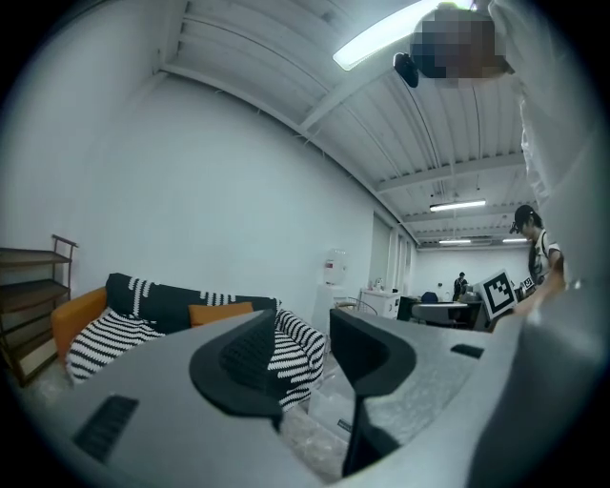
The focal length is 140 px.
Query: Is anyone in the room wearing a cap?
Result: Yes, the person on the right is wearing a dark cap.
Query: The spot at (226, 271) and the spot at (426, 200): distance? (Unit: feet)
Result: Around 13.6 feet, point to point.
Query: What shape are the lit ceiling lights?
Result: Long and narrow strips
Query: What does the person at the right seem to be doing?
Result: Handling something with a black-and-white marker
